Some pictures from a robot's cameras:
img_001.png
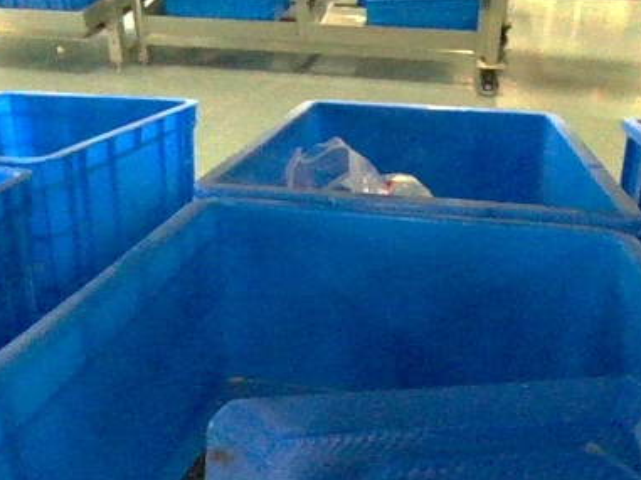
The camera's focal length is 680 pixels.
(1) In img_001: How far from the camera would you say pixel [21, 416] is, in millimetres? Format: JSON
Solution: {"answer_mm": 291}
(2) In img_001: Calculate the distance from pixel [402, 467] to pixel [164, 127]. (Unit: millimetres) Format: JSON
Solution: {"answer_mm": 855}
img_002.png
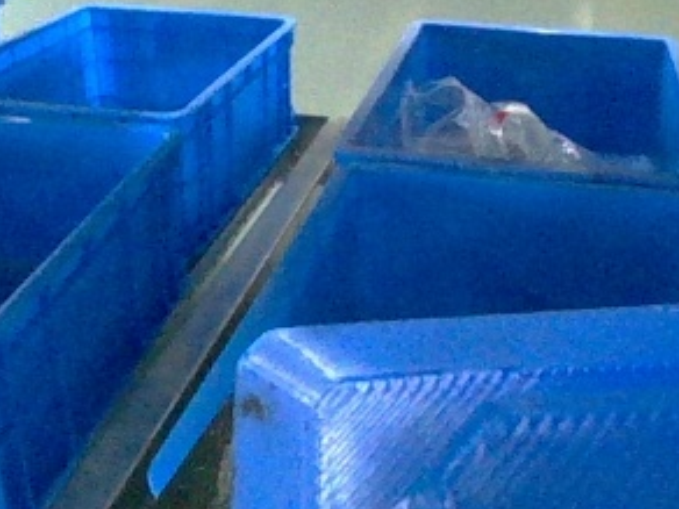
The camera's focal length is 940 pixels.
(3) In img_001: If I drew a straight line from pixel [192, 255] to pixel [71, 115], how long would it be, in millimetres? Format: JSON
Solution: {"answer_mm": 634}
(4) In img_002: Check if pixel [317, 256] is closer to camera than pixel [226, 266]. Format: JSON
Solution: {"answer": true}
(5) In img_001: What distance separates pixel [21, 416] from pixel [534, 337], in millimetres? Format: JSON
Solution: {"answer_mm": 353}
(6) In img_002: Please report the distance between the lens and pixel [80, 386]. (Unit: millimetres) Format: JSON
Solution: {"answer_mm": 690}
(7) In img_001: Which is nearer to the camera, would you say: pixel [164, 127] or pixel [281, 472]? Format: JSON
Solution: {"answer": "pixel [281, 472]"}
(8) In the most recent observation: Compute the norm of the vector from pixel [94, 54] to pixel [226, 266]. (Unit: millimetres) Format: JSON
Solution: {"answer_mm": 518}
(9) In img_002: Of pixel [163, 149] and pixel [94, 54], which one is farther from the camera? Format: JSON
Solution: {"answer": "pixel [94, 54]"}
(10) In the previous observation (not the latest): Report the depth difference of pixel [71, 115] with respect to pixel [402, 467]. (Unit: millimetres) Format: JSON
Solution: {"answer_mm": 954}
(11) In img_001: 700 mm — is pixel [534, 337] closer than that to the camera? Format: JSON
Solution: {"answer": true}
